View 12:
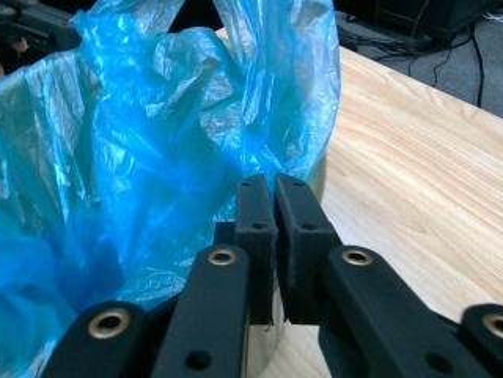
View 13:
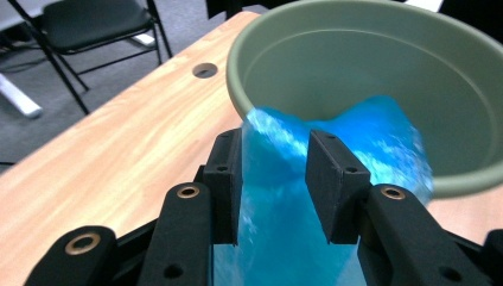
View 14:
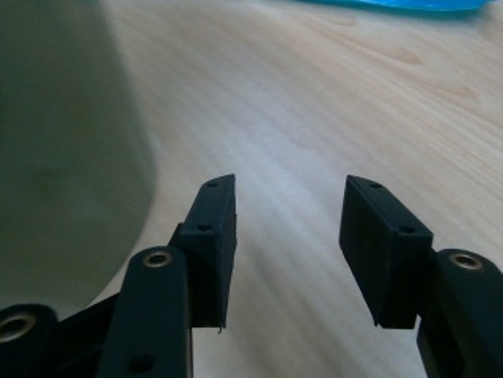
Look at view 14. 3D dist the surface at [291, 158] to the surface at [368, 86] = 67 mm
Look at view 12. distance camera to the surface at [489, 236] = 315 mm
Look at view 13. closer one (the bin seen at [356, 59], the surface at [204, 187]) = The surface at [204, 187]
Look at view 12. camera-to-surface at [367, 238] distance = 330 mm
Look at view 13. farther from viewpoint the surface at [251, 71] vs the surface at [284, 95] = The surface at [284, 95]
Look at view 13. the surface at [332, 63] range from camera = 277 mm
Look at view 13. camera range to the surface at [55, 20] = 984 mm
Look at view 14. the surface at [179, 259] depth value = 68 mm
